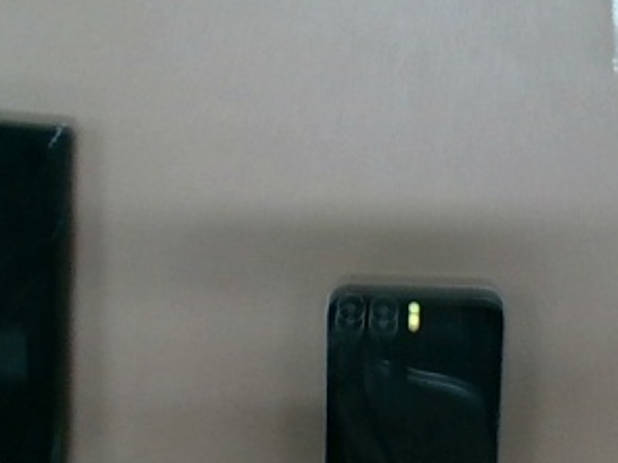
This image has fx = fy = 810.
### Estimate the distance between the camera and the spot at [63, 258].
Options: 13.3 inches | 7.2 inches
13.3 inches

### How much is the distance from the flip phone seen at [413, 384] to the spot at [562, 65]?
Options: 5.3 inches | 19.7 inches | 10.3 inches | 2.8 inches
5.3 inches

### How far is the flip phone seen at [413, 384] from me, looking through this camera?
Options: 26.7 inches | 12.4 inches
12.4 inches

